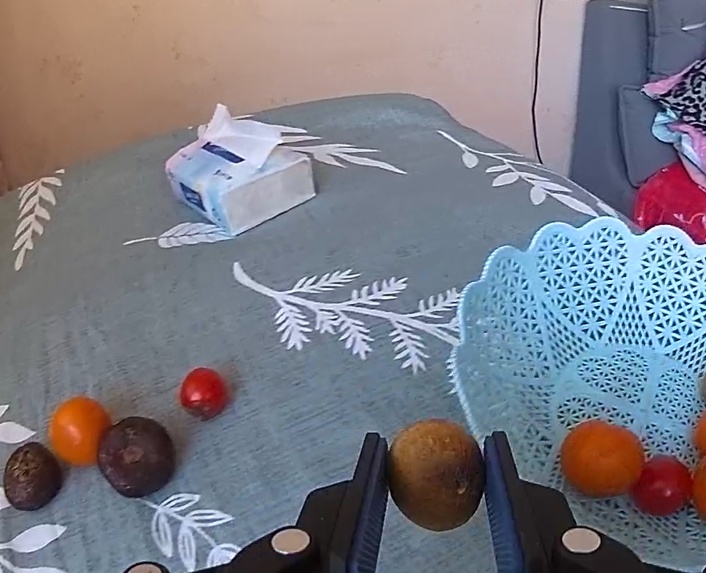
Could you check if the spot at pixel (228,78) is closer to the camera than 500 mm? Write 1 for yes and 0 for no. -> 0
Say which is nearer to the lens: the spot at pixel (239,402) or the spot at pixel (261,10). -> spot at pixel (239,402)
Which of the spot at pixel (697,288) or the spot at pixel (592,52) is the shorter distance from the camera? -> spot at pixel (697,288)
Checking: how far is the spot at pixel (629,98) from my camera right now? (Unit: mm) -> 1262
Given 2000 mm, is the spot at pixel (678,41) nearer the camera than that? Write 1 for yes and 0 for no. -> 1
What distance is there between the spot at pixel (678,41) and the spot at pixel (239,402)? (Unit: mm) -> 1635
